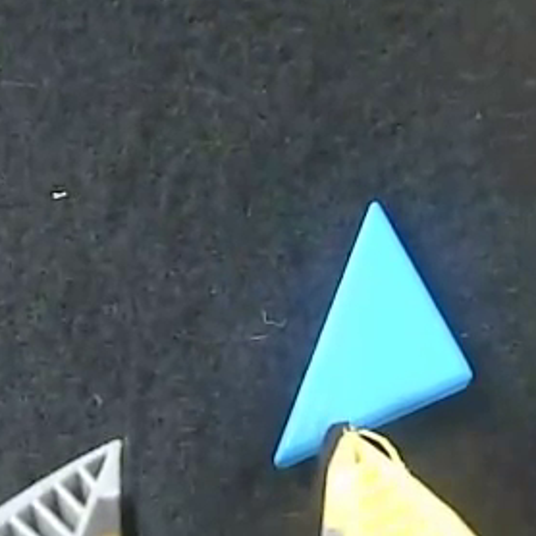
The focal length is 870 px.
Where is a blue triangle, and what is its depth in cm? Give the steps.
Location: (378, 349)
Opposite edges: (321, 331), (466, 386)
Size in pixels = √((466 − 321)² + (386 − 331)²) = 155 px
True size ≈ 2.4 cm
Depth = focal length × true size / size in pixels = 870 × 2.4 / 155 = 13.5 cm
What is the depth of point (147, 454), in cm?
15.2
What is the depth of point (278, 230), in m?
0.156
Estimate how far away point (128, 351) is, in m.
0.158
